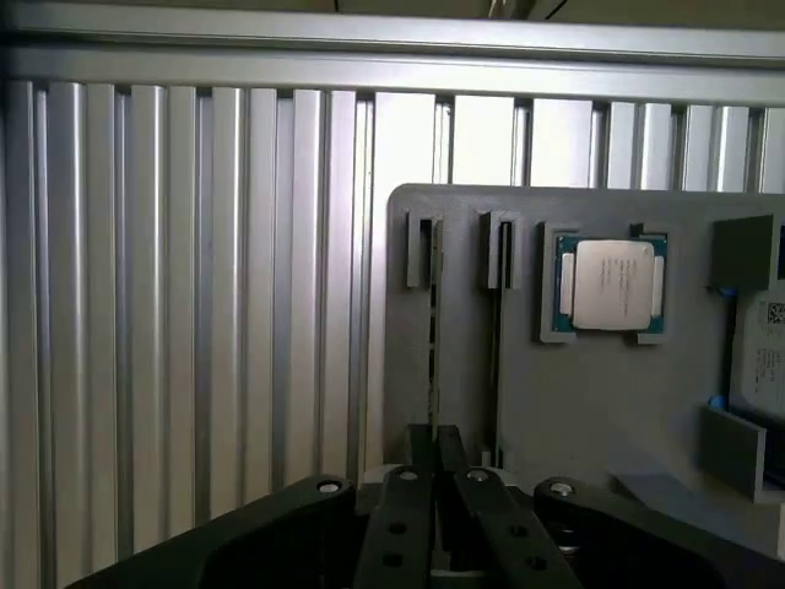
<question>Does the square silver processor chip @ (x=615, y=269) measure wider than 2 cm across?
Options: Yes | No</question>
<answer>Yes</answer>
